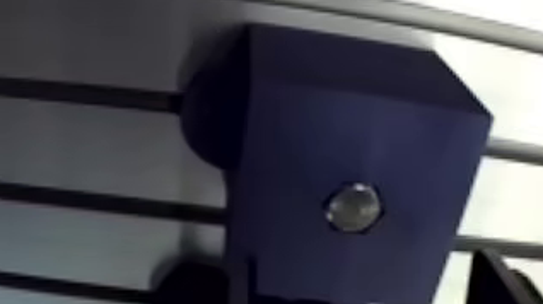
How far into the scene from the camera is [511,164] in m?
0.279

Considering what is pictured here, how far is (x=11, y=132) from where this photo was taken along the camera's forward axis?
26.4 cm

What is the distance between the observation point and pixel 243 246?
20.9 cm

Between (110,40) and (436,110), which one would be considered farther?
(110,40)

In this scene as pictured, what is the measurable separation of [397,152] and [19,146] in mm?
161

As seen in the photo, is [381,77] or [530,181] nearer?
[381,77]

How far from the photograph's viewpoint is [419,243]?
211 millimetres

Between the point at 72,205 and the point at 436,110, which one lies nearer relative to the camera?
the point at 436,110

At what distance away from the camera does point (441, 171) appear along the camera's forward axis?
0.200 metres

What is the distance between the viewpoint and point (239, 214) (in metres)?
0.204

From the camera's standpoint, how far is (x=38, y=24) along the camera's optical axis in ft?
0.802

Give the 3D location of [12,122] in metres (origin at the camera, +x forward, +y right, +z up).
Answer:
(0.262, -0.109, 0.014)

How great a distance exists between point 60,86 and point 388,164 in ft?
0.465

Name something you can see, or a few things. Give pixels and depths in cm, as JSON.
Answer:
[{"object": "dark-blue plastic block", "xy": [385, 111], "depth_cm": 19.1}]

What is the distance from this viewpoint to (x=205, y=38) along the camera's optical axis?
251 mm

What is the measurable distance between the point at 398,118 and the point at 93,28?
0.413ft

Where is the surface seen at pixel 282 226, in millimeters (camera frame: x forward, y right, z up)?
(206, 4, -23)

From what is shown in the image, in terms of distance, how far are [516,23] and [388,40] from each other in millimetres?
54
